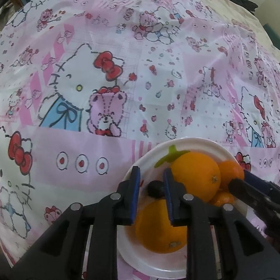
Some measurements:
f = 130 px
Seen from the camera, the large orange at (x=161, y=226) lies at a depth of 3.8 inches.
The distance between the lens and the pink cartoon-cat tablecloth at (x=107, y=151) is 5.5 inches.
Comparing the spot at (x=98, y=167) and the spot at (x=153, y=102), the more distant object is the spot at (x=153, y=102).
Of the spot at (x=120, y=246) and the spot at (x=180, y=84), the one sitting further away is the spot at (x=180, y=84).
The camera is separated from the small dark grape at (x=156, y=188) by 5.2 inches.
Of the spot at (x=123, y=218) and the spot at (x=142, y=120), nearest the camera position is the spot at (x=123, y=218).
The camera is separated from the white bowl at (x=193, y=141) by 6.0 inches.
